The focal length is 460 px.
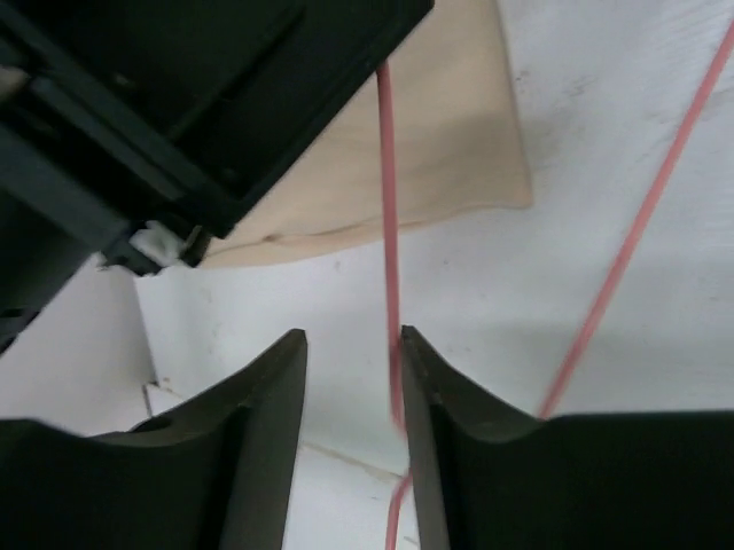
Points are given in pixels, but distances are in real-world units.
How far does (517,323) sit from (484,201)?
0.076 meters

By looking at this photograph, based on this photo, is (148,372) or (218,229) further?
(148,372)

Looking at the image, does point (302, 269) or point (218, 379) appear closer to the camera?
point (302, 269)

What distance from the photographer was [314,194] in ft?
1.240

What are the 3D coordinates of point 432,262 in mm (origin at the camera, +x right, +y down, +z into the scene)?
(43, -10, 307)

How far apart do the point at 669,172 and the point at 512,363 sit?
135 mm

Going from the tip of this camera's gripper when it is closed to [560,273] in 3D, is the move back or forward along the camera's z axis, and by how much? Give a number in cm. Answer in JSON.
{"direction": "forward", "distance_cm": 9.7}

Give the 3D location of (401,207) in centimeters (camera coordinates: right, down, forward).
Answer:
(2.3, -4.9, 31.3)

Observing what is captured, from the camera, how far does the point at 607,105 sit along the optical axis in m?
0.213

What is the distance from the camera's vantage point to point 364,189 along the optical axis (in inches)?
13.25

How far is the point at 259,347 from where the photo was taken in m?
0.504

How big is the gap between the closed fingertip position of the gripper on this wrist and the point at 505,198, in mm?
153

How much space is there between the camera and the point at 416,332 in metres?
0.138

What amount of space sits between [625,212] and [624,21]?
86 mm

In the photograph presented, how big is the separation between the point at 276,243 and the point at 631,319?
309mm

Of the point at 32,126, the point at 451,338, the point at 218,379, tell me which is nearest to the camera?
the point at 32,126

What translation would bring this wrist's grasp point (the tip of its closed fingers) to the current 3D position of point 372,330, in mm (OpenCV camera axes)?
(8, 23, 215)

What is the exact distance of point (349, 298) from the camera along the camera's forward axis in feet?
1.234

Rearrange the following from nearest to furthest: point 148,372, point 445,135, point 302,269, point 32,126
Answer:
1. point 32,126
2. point 445,135
3. point 302,269
4. point 148,372

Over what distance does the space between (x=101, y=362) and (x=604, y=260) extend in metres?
0.834

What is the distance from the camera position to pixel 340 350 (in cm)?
39.9

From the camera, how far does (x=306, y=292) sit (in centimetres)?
41.7

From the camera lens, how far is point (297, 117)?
123mm

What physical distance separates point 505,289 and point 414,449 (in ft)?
0.611

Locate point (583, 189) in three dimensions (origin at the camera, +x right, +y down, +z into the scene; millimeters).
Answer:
(109, -45, 229)

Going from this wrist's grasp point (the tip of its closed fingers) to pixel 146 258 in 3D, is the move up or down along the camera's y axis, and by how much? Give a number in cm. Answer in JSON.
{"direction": "up", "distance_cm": 2.4}

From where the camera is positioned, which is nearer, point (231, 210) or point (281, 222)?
point (231, 210)
